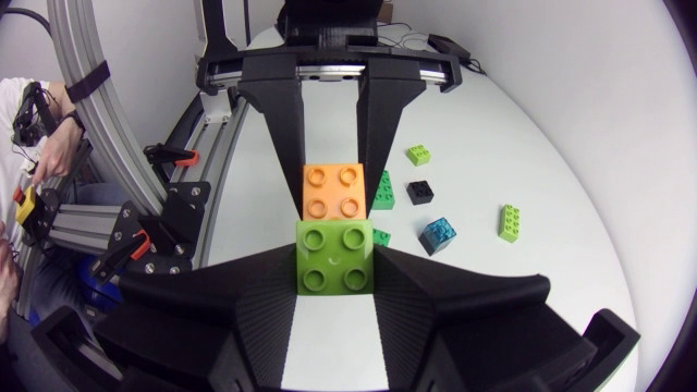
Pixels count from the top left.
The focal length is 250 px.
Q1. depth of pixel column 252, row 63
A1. 113 millimetres.

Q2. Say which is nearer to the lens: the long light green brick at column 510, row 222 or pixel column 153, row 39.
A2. The long light green brick at column 510, row 222.

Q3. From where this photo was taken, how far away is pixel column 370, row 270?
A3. 92 millimetres.

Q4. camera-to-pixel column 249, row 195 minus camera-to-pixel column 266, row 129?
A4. -112 millimetres.

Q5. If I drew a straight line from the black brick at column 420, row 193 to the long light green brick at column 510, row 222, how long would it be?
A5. 164 millimetres.

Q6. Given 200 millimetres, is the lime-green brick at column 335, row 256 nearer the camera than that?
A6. Yes.

